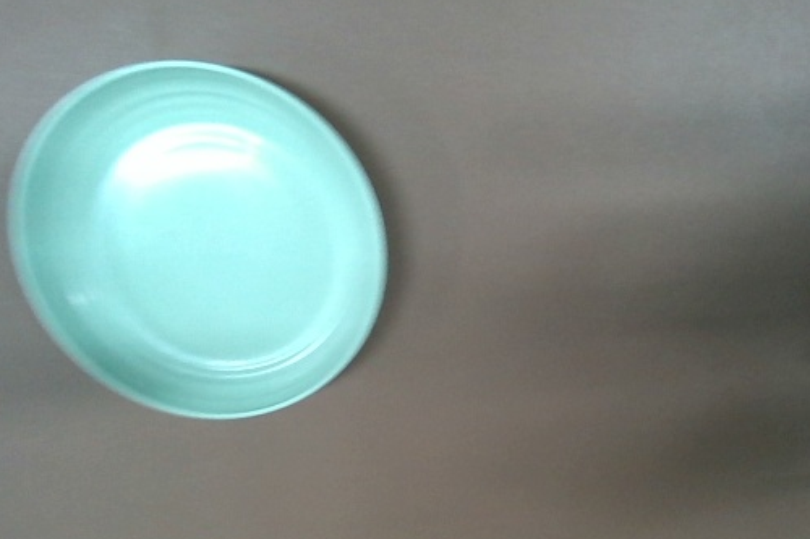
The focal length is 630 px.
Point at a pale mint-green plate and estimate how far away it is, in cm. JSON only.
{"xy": [198, 241], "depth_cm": 36.4}
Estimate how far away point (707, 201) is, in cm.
37.7
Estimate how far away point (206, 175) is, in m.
0.35
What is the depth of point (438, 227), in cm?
37.3
